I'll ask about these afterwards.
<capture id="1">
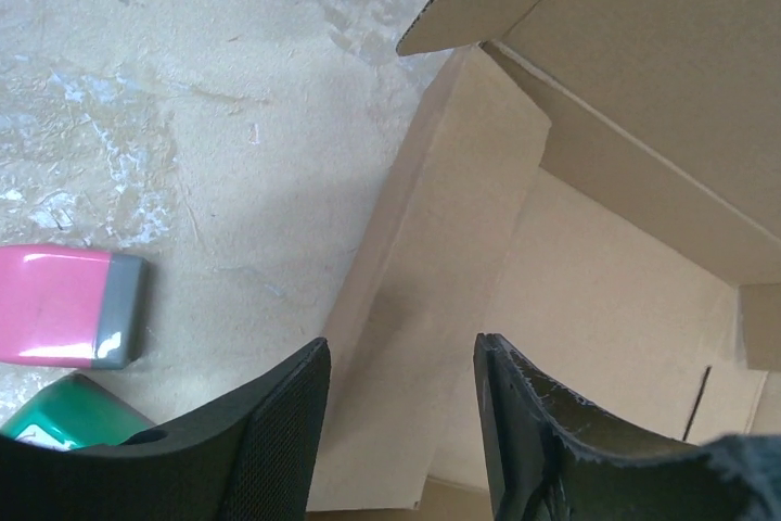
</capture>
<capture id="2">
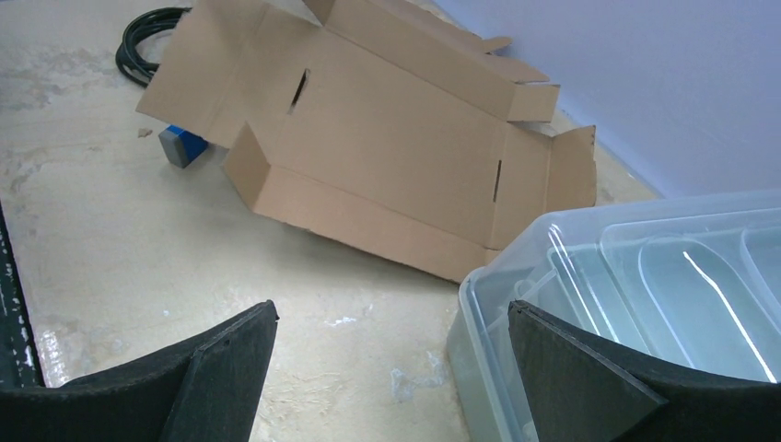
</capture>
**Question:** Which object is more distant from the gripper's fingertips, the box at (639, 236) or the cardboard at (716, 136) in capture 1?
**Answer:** box

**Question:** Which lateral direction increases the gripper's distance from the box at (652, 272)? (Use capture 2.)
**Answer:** left

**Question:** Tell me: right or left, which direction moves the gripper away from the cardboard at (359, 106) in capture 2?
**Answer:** right

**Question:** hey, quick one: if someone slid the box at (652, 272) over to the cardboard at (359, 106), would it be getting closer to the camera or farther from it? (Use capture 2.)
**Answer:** farther

